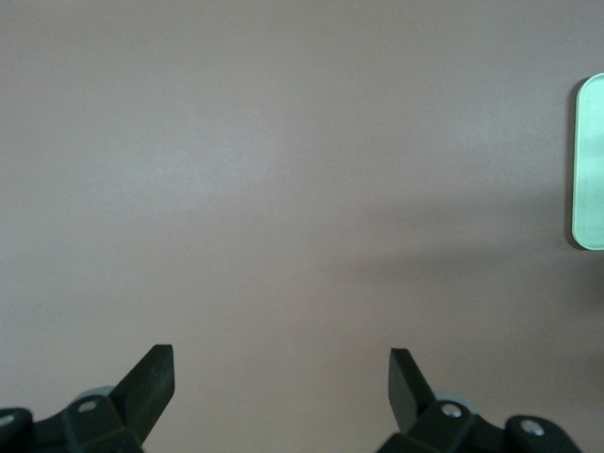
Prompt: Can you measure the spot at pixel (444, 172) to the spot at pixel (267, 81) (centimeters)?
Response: about 31.1cm

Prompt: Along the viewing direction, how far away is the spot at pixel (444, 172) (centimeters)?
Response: about 57.4cm

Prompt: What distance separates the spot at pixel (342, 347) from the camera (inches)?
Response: about 24.3in

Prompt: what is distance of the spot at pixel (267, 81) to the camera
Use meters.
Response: about 0.570m

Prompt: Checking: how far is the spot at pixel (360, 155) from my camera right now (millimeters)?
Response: about 577mm

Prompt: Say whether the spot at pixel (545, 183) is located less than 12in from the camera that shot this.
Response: no

